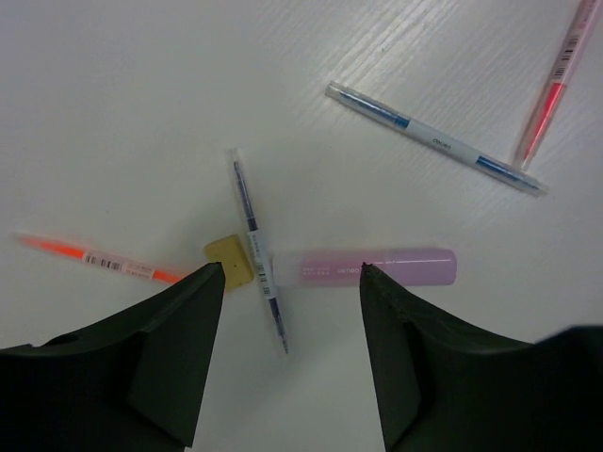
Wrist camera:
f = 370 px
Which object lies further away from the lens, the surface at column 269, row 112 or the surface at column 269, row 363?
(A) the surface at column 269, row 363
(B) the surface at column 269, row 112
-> (A)
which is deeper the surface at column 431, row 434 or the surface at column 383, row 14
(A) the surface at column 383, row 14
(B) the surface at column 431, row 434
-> (A)
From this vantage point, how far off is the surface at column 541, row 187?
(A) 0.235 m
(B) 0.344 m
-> (A)
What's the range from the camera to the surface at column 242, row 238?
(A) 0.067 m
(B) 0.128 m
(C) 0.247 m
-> (C)
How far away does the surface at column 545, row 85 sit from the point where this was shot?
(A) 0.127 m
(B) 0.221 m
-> (B)
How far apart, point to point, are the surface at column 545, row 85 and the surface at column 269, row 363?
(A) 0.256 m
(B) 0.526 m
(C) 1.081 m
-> (A)
